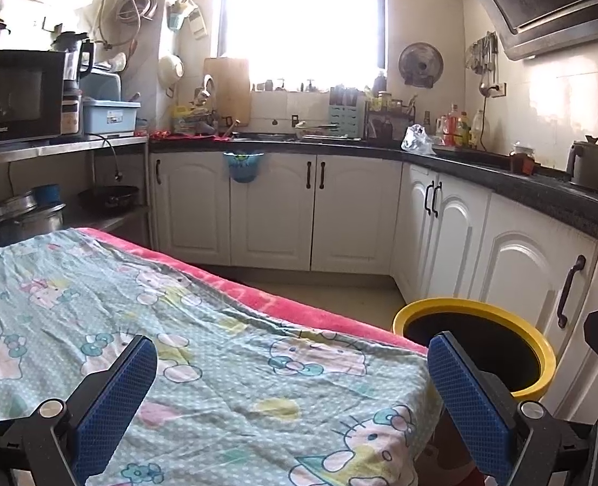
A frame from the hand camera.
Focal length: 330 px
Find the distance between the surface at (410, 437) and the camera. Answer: roughly 0.23 m
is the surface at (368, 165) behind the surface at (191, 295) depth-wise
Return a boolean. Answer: true
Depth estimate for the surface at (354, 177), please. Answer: roughly 1.56 m
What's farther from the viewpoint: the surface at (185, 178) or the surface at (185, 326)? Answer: the surface at (185, 178)
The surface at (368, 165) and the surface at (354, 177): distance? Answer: roughly 0.09 m
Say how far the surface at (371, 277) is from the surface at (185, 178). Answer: roughly 1.08 m
